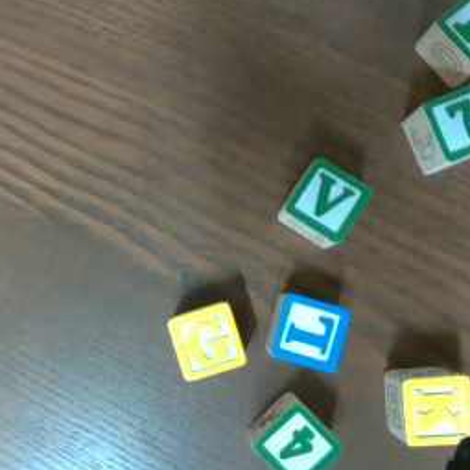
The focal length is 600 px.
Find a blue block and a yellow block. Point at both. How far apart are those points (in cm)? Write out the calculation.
Blue block: pixel (308, 329), depth ≈ 27.1 cm
Yellow block: pixel (203, 329), depth ≈ 27.6 cm
Offset across the image ≈ 4.7 cm
Depth offset = 27.6 - 27.1 = 0.5 cm
Total distance = √(offset across the image² + depth offset²) = √(4.7² + 0.5²) = 4.7 cm
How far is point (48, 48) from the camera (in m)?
0.321
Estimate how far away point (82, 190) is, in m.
0.315
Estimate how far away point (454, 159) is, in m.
0.270
